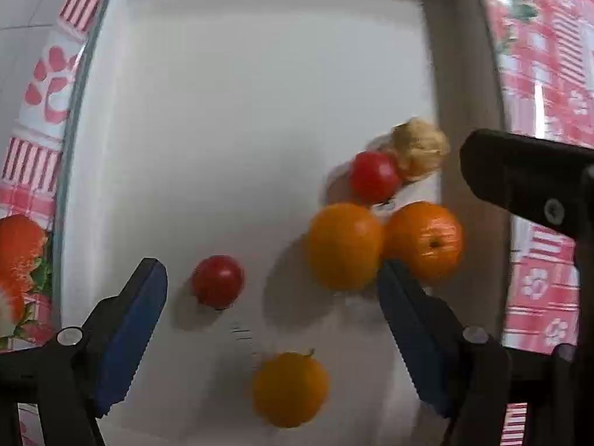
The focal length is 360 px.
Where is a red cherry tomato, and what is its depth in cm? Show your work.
Pixel: (375, 177)
Edges: (375, 151), (375, 203)
Size in pixels = 203 − 151 = 52 px
Actual size ≈ 2.3 cm
Depth = focal length × actual size / size in pixels = 360 × 2.3 / 52 = 15.9 cm
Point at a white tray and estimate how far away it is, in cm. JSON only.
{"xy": [246, 62], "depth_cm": 19.0}
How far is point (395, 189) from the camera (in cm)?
15.8
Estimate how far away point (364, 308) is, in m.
0.163
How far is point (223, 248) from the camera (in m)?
0.173
